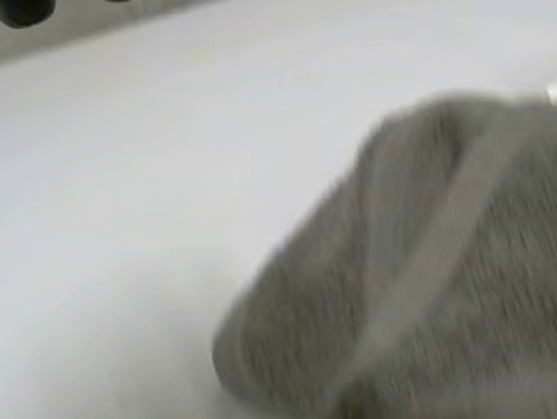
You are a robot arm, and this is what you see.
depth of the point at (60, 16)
733 millimeters
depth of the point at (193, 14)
753 millimeters
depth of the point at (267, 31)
665 millimeters
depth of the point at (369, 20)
641 millimeters
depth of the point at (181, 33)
705 millimeters
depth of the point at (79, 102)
605 millimeters
